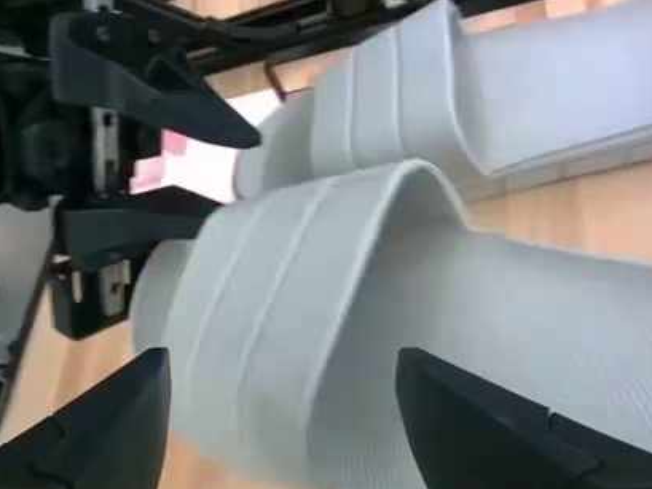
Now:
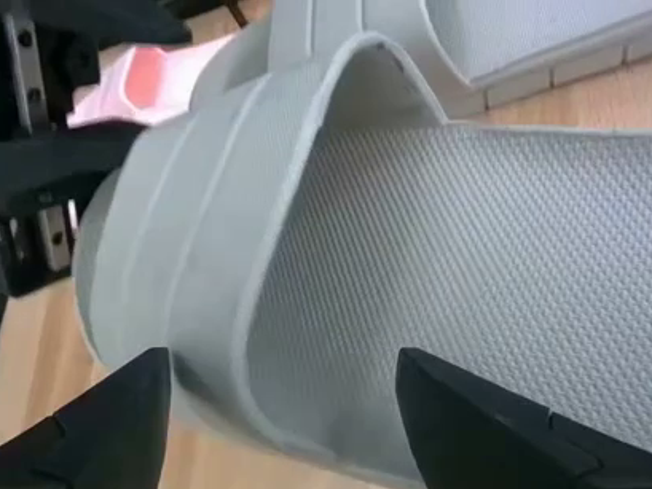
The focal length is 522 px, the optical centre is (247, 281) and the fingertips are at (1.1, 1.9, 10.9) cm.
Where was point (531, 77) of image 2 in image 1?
[544, 170]
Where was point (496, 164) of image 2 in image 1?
[517, 267]
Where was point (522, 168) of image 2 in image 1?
[538, 272]
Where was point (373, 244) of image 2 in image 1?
[414, 325]
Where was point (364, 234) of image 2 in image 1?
[406, 319]
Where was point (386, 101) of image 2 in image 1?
[426, 212]
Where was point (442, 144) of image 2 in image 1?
[470, 247]
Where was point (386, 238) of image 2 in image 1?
[424, 321]
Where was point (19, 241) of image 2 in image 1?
[78, 287]
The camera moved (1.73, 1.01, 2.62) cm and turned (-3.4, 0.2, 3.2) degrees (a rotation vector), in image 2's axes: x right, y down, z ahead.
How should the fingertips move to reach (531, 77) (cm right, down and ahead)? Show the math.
Match in image 1: (544, 170)
Lens distortion: small
Without the rotation = (544, 170) rotated by (3.4, -0.2, -3.2) degrees = (539, 121)
Disparity in y = 121 - 77 = 44 px
Pixels from centre = 121 - 281 = -160 px
Depth = (focal length · move down - pixels from centre · move ahead) / disparity = (522 · 1.01 - (-160) · 2.62) / 44 = (527.22 - (-419.2)) / 44 = 946.42 / 44 = 21.5 cm
Right of the camera ≈ 11.9 cm
Down from the camera ≈ -8.5 cm
From the fingertips = (right, down, depth) - fingertips = (11.9, -8.5, 21.5) - (1.1, 1.9, 10.9) = (10.8, -10.4, 10.6) cm
Would closing now pinch that exact spot? no
